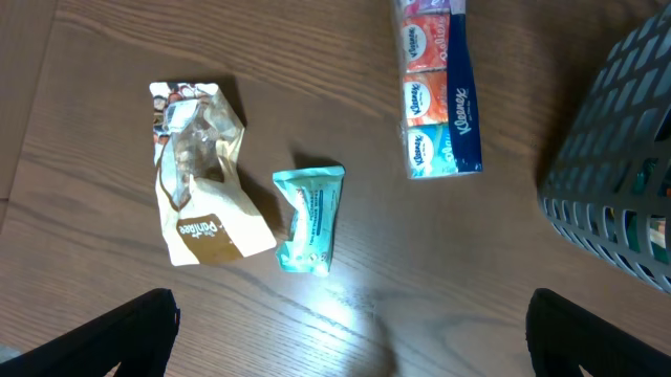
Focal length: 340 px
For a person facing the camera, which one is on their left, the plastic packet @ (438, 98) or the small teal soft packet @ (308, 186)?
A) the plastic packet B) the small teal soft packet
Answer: A
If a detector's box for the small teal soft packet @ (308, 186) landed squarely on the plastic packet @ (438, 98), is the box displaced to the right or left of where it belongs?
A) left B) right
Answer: B
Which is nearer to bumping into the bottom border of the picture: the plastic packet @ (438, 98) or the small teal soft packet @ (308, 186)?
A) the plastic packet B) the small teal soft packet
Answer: B
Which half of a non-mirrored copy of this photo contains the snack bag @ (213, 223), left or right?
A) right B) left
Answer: B
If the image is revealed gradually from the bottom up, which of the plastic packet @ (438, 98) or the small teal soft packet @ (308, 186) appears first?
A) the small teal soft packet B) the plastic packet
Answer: A
